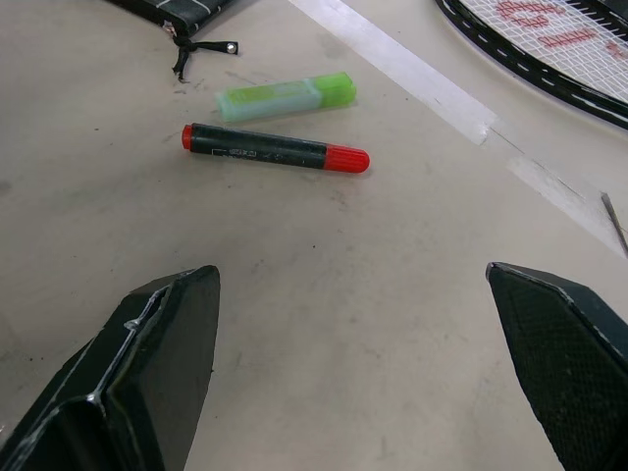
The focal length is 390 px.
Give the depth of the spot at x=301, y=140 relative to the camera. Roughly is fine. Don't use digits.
twenty-four centimetres
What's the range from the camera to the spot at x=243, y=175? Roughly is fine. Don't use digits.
twenty-three centimetres
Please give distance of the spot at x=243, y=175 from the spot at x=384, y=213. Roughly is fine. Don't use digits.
nine centimetres
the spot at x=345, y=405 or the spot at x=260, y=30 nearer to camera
the spot at x=345, y=405
